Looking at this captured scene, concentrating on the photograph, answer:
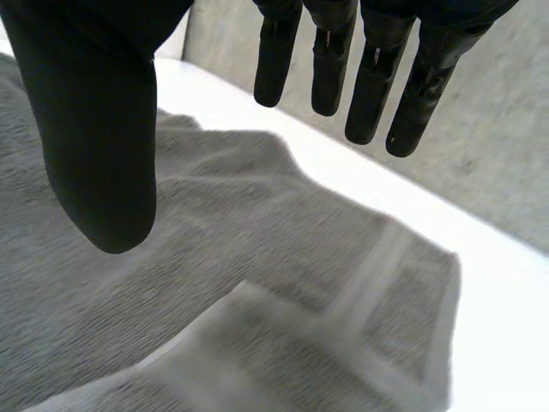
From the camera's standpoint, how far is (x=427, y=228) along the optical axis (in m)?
0.492

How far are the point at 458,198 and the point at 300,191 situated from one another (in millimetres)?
342

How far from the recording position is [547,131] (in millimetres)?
517

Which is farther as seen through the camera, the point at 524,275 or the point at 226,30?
the point at 226,30

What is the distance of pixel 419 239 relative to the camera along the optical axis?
0.460m

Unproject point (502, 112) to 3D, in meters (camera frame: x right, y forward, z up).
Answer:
(0.377, 0.546, 0.149)

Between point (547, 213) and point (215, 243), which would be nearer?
point (215, 243)

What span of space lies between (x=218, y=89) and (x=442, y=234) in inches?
21.34

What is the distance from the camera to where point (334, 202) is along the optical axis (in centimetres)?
47.1

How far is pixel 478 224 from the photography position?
0.552 m

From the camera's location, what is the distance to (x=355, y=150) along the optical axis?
66.9 centimetres

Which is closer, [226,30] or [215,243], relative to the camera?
[215,243]

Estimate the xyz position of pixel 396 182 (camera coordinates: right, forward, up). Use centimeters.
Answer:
(22.0, 59.3, 3.7)

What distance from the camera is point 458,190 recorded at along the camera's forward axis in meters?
0.617

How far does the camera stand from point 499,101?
54.5 cm

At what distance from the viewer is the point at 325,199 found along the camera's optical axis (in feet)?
1.532

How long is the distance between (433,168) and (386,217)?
0.749ft

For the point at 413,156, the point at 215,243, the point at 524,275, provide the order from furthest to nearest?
1. the point at 413,156
2. the point at 524,275
3. the point at 215,243

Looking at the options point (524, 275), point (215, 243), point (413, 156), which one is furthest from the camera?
point (413, 156)

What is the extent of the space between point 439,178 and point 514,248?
0.174 meters

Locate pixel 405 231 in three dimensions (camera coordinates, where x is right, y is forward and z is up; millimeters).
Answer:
(185, 465, -39)

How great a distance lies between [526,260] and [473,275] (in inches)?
5.54

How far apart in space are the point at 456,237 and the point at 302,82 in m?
0.463
